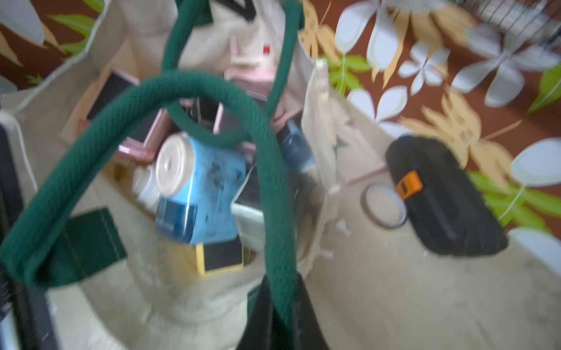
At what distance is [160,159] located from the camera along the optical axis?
160 mm

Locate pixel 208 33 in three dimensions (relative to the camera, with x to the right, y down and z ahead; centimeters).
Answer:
(-8.5, -15.8, 23.7)

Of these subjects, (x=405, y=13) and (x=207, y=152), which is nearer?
(x=207, y=152)

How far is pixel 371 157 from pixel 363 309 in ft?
0.97

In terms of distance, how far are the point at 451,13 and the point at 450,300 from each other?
49.8 centimetres

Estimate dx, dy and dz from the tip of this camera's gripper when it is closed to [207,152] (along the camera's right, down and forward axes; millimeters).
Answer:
(-60, -67, 67)

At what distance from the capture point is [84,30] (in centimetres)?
41.6

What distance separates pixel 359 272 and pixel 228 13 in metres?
0.39

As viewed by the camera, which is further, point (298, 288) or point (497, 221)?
point (497, 221)

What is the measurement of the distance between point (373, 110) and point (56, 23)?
0.75 metres

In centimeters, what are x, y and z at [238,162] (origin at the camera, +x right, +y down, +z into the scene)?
(-3.7, -1.0, 17.7)

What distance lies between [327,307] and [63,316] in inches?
12.71

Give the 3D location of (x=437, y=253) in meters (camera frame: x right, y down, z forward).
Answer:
(0.286, 0.134, 0.355)

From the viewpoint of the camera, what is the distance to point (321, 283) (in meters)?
0.30

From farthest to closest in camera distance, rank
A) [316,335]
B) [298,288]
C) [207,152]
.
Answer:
1. [207,152]
2. [298,288]
3. [316,335]

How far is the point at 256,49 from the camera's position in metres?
0.26

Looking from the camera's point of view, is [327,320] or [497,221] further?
[497,221]

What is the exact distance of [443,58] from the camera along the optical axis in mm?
420

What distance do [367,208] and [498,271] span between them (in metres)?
0.28

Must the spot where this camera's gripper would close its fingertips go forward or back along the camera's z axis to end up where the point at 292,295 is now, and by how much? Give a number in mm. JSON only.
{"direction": "back", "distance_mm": 19}

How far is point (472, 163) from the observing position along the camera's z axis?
0.46 meters

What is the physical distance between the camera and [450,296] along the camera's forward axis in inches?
13.05

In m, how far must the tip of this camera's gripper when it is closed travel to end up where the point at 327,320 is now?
0.24

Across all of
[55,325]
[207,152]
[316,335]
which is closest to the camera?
[316,335]

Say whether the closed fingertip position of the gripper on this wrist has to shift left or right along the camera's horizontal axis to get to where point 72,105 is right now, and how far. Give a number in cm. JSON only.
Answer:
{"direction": "left", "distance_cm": 15.1}

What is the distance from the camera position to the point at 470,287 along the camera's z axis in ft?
1.14

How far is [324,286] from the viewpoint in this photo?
299mm
